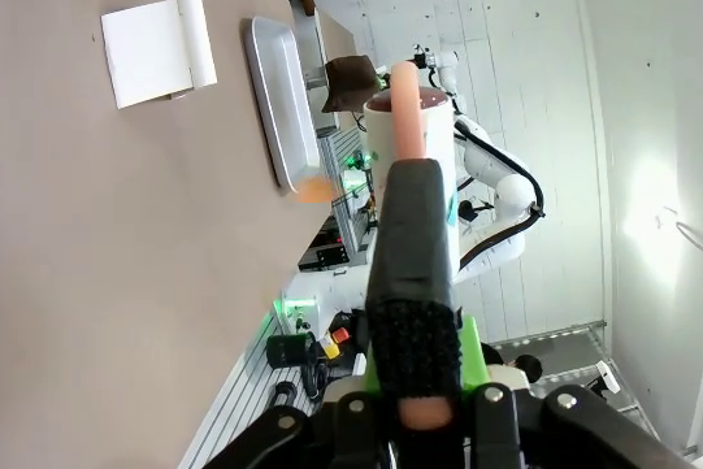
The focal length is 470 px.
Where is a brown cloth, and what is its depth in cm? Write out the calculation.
Location: (354, 79)
Endpoints: (350, 56), (350, 111)
Span in the image = 111 - 56 = 55 px
True span ~ 14.1 cm
Depth = focal length * true span / span in the image = 470 * 14.1 / 55 = 120.5 cm
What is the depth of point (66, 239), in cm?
31.2
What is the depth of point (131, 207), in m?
0.413
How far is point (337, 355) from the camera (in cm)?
135.0
